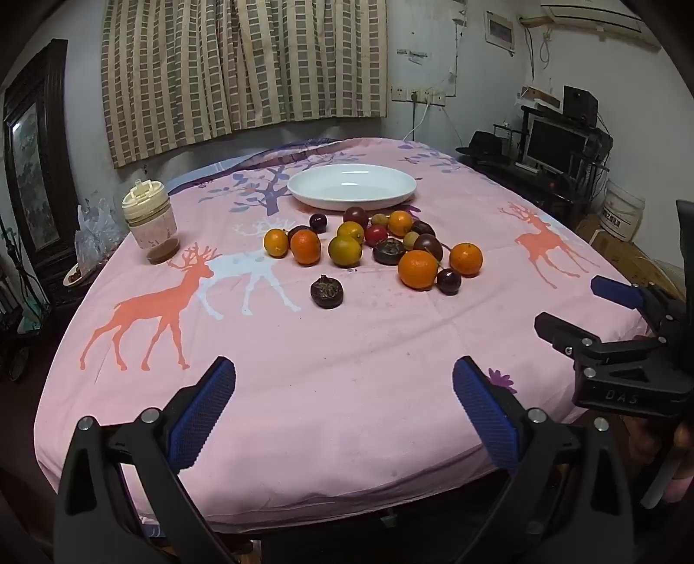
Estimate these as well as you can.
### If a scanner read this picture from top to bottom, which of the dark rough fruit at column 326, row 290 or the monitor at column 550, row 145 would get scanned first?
the monitor

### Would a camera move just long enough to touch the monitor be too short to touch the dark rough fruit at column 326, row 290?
no

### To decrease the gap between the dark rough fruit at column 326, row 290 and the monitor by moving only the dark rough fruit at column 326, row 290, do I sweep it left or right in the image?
right

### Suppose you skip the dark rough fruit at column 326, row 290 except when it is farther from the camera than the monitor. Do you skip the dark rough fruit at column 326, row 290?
yes

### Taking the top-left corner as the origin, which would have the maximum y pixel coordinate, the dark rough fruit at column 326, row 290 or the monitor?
the dark rough fruit

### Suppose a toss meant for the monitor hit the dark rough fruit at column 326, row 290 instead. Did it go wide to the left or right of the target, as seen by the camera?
left

